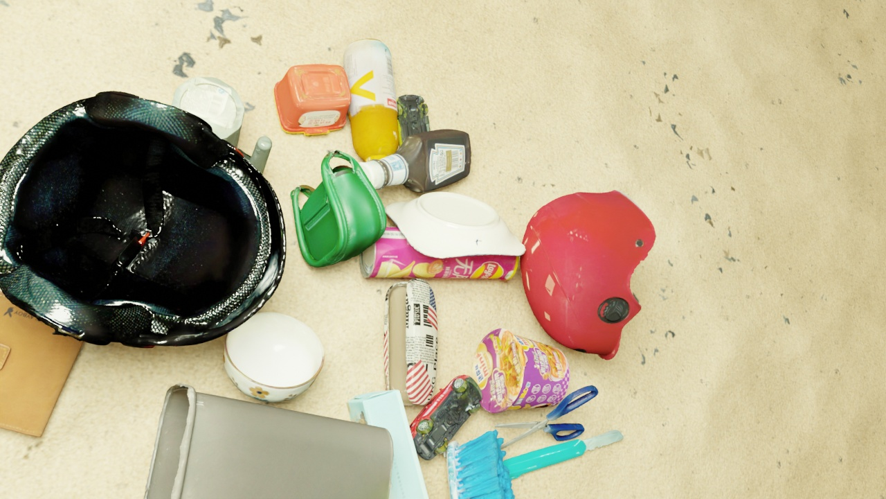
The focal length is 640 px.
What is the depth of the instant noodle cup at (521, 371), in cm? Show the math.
Edge pixels: (474, 371), (569, 371)
Actual size ≈ 12.9 cm
Size in pixels = 569 - 474 = 95 px
Depth = focal length × actual size / size in pixels = 640 × 12.9 / 95 = 86.9 cm
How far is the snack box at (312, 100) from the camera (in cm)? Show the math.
Edge pixels: (274, 99), (350, 99)
Actual size ≈ 10.1 cm
Size in pixels = 350 - 274 = 76 px
Depth = focal length × actual size / size in pixels = 640 × 10.1 / 76 = 85.1 cm
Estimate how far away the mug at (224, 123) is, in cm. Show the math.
Edge pixels: (177, 86), (268, 156)
Actual size ≈ 13.8 cm
Size in pixels = √((268 - 177)² + (156 - 86)²) = 115 px
Depth = focal length × actual size / size in pixels = 640 × 13.8 / 115 = 76.8 cm
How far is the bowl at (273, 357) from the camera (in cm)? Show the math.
Edge pixels: (223, 356), (323, 356)
Actual size ≈ 11.6 cm
Size in pixels = 323 - 223 = 100 px
Depth = focal length × actual size / size in pixels = 640 × 11.6 / 100 = 74.2 cm
